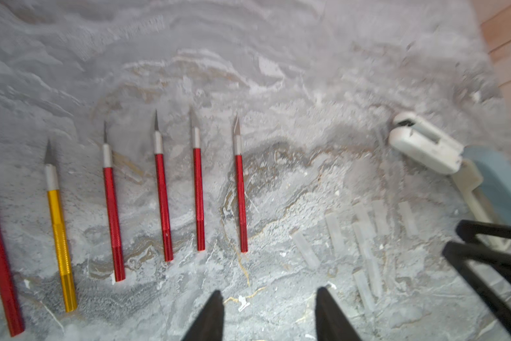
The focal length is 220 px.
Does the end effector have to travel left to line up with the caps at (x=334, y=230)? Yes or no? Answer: No.
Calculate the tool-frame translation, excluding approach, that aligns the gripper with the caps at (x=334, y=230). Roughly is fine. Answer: Right: 8 cm; down: 8 cm.
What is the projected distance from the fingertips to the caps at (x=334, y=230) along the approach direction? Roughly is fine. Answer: Approx. 14 cm.
